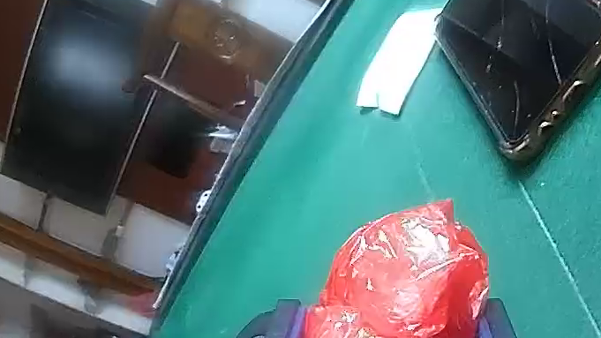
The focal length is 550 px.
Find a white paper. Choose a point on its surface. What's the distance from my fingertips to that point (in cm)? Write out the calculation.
Where the fingertips would meet: at (384, 326), depth ≈ 12.9 cm
White paper: at (402, 54), depth ≈ 40.0 cm
Forward = object depth - fingertip depth = 40.0 - 12.9 = 27.1 cm
Right of the fingertips ≈ 1.6 cm
Down from the fingertips ≈ -12.8 cm
Distance = √(forward² + right² + down²) = √(27.1² + 1.6² + (-12.8)²) = 30.0 cm
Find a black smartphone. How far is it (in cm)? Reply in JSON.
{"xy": [525, 38], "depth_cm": 26.2}
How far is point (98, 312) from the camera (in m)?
2.966
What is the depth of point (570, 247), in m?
0.195
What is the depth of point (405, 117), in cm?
36.0
